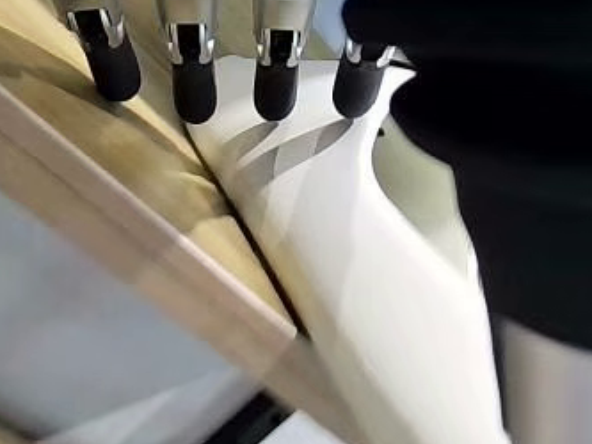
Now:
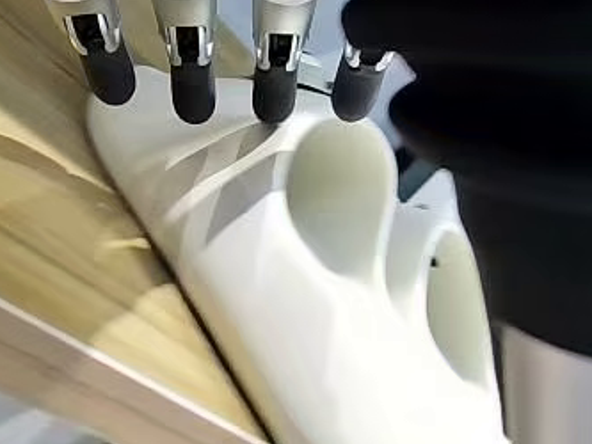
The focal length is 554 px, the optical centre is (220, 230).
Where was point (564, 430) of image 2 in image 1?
on the gripper
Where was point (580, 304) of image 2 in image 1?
on the gripper
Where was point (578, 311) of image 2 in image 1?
on the gripper
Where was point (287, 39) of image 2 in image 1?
on the gripper
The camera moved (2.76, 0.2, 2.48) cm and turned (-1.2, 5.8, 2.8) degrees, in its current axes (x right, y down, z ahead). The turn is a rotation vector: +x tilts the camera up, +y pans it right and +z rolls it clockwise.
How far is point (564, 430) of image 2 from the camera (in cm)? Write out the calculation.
In image 1: it moves with the camera, so can't triangulate
Depth ≈ 7.2 cm
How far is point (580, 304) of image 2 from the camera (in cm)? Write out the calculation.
In image 1: it moves with the camera, so can't triangulate
Depth ≈ 6.2 cm
